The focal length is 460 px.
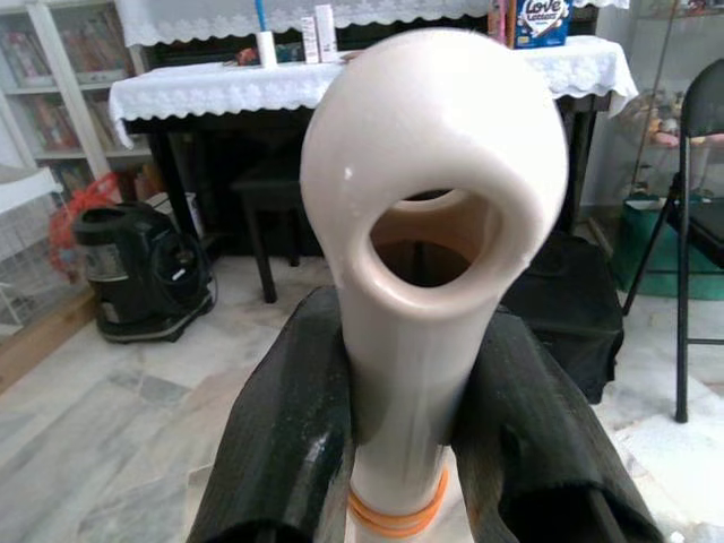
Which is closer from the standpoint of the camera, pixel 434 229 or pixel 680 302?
pixel 434 229

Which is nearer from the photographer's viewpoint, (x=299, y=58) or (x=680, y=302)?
(x=680, y=302)

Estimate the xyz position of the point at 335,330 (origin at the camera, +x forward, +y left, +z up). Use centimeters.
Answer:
(7.4, 0.5, -1.0)

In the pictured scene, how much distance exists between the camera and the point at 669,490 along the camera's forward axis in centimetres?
89.1

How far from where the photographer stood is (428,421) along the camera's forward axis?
73 mm

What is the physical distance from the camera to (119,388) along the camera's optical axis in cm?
122.1

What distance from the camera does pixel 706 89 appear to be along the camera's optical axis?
3.292ft

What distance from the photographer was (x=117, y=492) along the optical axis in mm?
957

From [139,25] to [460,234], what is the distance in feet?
5.708

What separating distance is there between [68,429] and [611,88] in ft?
5.089

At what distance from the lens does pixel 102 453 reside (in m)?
1.043

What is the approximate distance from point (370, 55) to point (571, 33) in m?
1.490

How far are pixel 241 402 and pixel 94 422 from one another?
4.248 feet

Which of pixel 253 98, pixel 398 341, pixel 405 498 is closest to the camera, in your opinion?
pixel 398 341

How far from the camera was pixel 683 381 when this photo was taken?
1.004m

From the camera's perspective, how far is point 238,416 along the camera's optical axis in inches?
2.53

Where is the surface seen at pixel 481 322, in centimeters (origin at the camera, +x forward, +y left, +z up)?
(6.2, -1.5, -0.7)

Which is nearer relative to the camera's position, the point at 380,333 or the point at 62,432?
the point at 380,333

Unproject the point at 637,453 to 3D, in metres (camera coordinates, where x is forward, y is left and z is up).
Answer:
(0.958, -0.563, -0.384)

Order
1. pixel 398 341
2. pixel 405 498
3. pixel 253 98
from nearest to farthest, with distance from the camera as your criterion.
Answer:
1. pixel 398 341
2. pixel 405 498
3. pixel 253 98

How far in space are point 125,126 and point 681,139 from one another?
58.02 inches

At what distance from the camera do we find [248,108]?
1268 mm

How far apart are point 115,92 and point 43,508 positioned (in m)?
1.077
